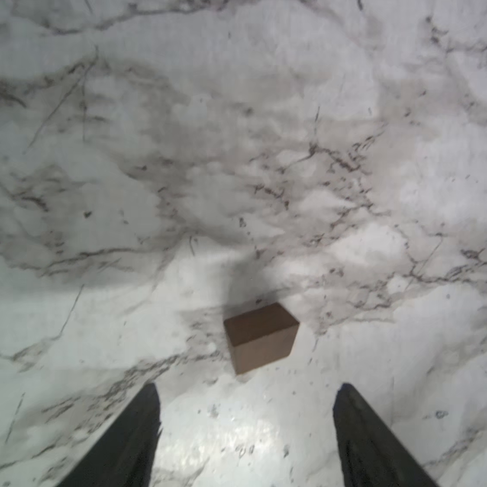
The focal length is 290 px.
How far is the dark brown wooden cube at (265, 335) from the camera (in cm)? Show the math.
Real size ~ 3.2 cm
Edges: (229, 348), (299, 325)
Apparent size = sqrt((299 - 229)**2 + (348 - 325)**2) = 74 px
Distance = focal length * real size / apparent size = 290 * 3.2 / 74 = 12.5 cm
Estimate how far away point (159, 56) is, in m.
0.124
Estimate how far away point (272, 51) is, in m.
0.135
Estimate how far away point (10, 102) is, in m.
0.113
